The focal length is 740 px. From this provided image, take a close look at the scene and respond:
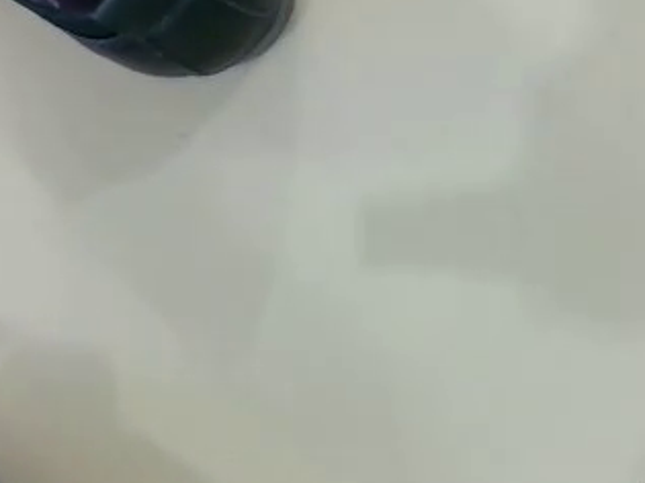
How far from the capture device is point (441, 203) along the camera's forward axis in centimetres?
29.8

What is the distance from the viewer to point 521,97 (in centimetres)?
28.1

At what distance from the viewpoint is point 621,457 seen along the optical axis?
11.85 inches

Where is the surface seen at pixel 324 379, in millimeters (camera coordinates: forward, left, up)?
(325, 0, -61)

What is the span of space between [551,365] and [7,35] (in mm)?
294

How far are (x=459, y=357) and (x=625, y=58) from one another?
14.2cm

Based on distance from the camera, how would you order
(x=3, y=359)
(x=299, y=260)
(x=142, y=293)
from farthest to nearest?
(x=3, y=359) → (x=142, y=293) → (x=299, y=260)

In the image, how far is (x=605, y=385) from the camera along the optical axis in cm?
29.6

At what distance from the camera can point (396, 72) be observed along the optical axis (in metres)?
0.291

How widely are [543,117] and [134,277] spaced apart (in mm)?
194

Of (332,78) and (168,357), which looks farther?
(168,357)

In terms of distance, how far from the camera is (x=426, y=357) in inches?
12.30

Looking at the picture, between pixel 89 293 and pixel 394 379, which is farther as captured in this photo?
pixel 89 293

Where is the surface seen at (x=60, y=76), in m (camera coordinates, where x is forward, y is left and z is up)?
(0.326, 0.122, 0.077)

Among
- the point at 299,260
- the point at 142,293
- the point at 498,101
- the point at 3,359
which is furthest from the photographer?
the point at 3,359

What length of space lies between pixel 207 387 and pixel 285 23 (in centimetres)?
16.7

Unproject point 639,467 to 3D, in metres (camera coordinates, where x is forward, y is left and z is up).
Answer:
(0.300, -0.141, -0.101)

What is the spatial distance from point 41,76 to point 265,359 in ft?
0.552

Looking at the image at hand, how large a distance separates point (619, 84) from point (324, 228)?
134 mm

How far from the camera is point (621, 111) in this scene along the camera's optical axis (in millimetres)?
273

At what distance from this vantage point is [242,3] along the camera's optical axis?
0.796 ft

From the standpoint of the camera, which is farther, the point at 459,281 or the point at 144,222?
the point at 144,222

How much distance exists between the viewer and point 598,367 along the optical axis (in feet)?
0.970
